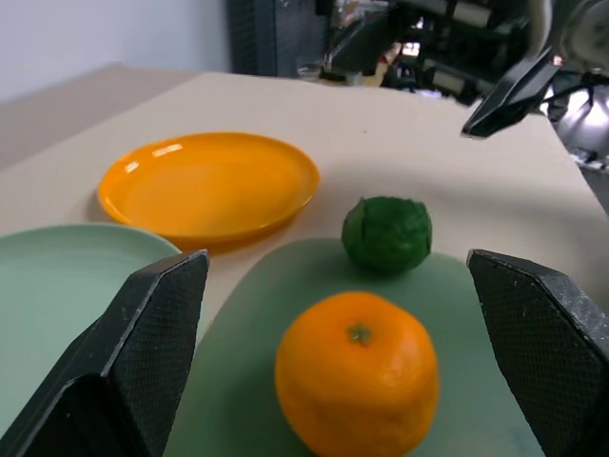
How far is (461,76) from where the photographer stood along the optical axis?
215mm

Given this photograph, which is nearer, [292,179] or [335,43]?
[335,43]

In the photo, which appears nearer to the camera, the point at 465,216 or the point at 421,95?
the point at 465,216

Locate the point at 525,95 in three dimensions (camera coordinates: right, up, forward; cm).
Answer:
(9.4, 5.8, 15.8)

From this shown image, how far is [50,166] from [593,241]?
0.526m

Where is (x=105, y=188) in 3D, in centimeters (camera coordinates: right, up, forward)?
(-17.3, 3.7, 32.4)

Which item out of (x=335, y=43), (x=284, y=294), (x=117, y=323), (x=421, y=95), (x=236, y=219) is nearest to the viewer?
(x=117, y=323)

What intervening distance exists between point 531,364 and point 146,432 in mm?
74

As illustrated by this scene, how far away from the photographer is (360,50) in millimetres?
200

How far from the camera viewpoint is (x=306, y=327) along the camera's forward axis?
16.0 cm

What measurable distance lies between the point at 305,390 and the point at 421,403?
4.5cm

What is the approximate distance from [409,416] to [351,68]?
0.170 m

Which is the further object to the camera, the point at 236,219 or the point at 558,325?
the point at 236,219

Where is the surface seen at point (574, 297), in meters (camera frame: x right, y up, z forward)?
(0.050, -0.012, 0.069)

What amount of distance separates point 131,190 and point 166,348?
0.312 metres

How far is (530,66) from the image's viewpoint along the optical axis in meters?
0.168

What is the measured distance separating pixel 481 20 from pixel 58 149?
0.454m

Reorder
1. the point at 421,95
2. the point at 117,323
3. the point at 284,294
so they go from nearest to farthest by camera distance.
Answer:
the point at 117,323
the point at 284,294
the point at 421,95

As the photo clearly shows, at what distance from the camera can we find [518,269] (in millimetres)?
80

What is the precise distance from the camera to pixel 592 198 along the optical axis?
36.4cm

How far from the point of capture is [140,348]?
0.064 metres

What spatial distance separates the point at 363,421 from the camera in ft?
0.452

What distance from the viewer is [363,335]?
0.154 m
